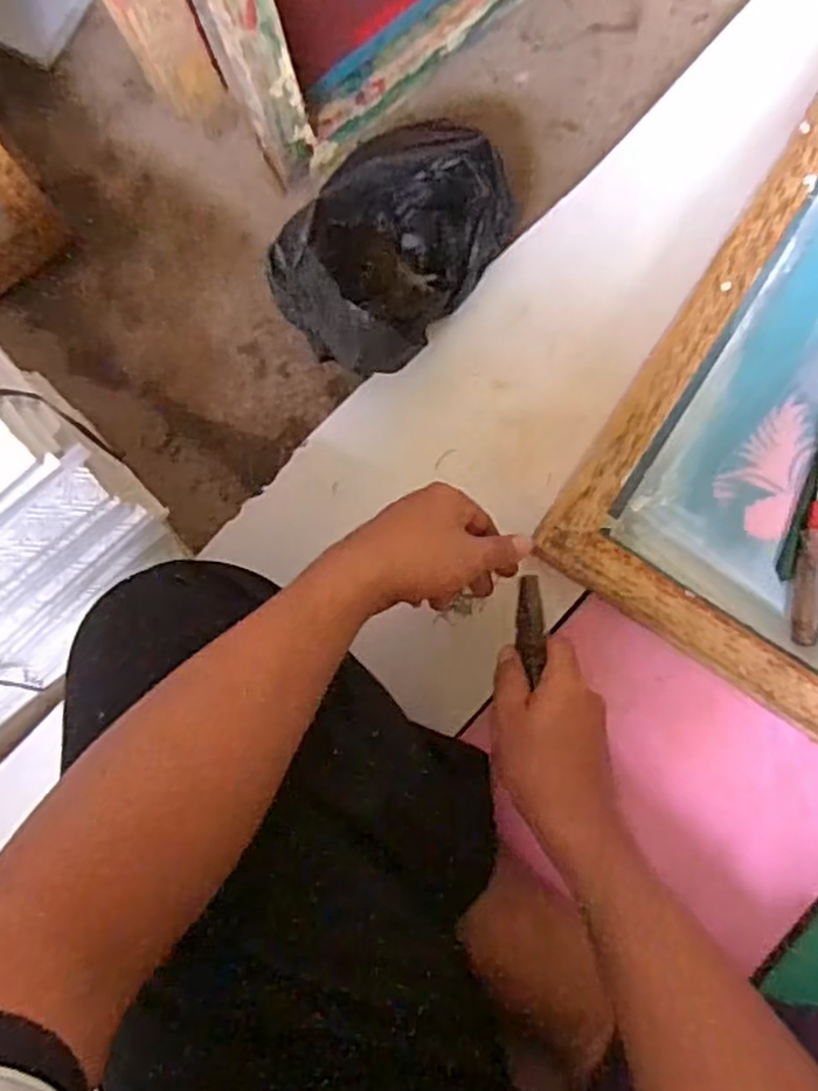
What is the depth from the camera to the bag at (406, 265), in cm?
60.4
